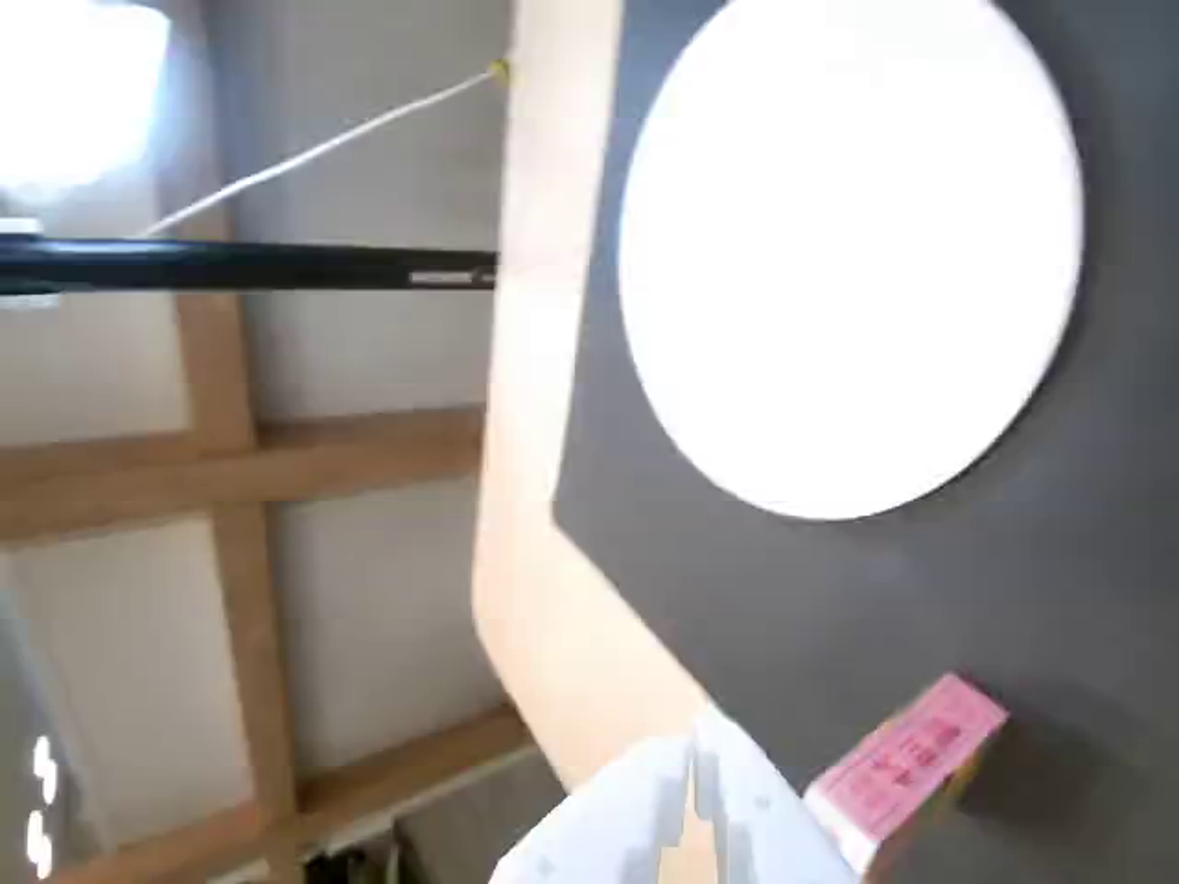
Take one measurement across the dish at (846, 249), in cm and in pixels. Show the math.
Actual size ≈ 17.3 cm
Edge pixels: (619, 260), (1080, 260)
Size in the image = 1080 - 619 = 461 px
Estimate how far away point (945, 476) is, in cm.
19.7
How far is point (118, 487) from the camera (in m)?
0.67
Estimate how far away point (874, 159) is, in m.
0.20
